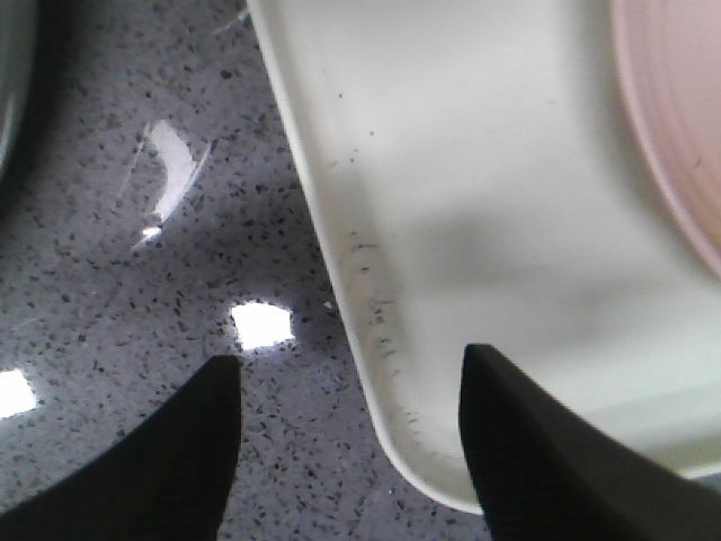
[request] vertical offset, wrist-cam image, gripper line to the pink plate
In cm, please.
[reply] Up 6.9 cm.
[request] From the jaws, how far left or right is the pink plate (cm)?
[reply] Right 8.7 cm.
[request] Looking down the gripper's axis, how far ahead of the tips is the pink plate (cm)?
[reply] ~5.8 cm.
